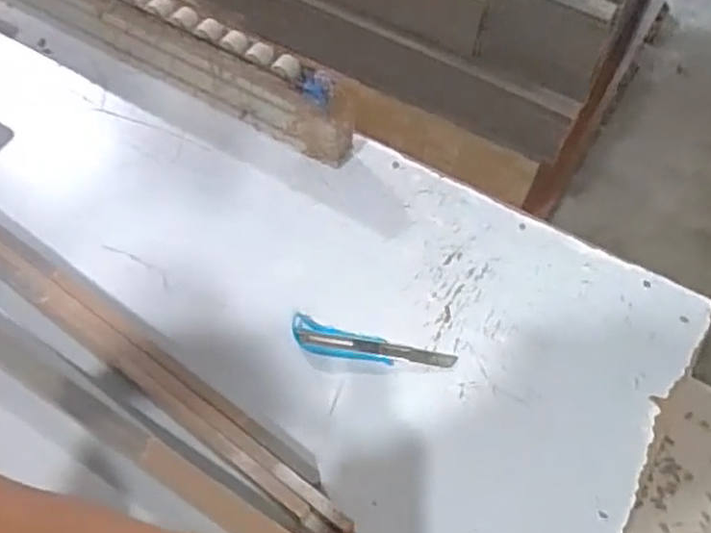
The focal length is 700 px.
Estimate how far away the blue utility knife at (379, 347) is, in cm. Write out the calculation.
Edges: (291, 324), (451, 368)
Real size parallel to the image plane ≈ 20.6 cm
Apparent size = sqrt((451 - 291)^2 + (368 - 324)^2) = 166 px
Distance from the camera = focal length * real size / apparent size = 700 * 20.6 / 166 = 86.9 cm
